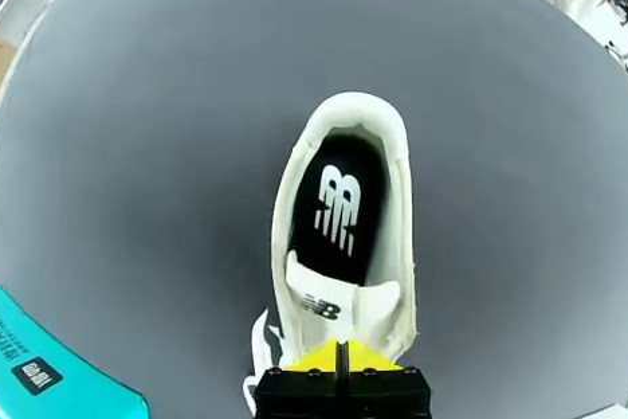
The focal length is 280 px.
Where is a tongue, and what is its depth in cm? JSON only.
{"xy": [348, 312], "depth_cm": 12.4}
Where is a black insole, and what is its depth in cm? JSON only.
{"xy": [344, 181], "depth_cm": 19.4}
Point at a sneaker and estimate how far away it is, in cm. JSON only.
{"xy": [341, 224], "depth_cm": 19.5}
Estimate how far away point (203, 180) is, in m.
0.23
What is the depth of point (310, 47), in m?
0.23
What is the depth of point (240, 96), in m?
0.23
